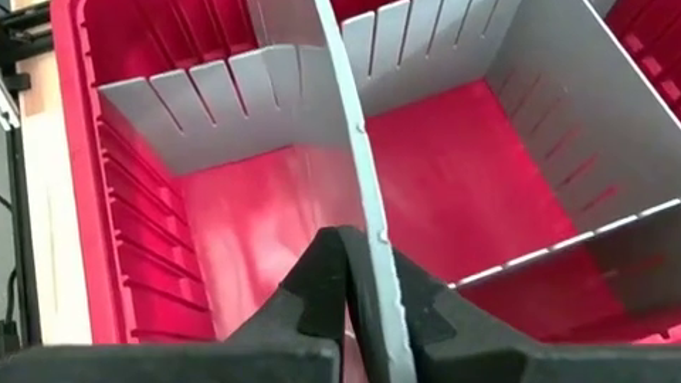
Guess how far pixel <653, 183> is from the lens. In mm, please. About 325 mm.
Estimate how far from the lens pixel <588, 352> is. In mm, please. Estimated at 38 mm.
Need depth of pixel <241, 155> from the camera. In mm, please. Somewhere near 425 mm.
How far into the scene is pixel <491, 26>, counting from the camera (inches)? Looks like 15.4 in.
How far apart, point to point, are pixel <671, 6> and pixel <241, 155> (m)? Around 0.371 m, point to point.
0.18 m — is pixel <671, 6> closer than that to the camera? No.
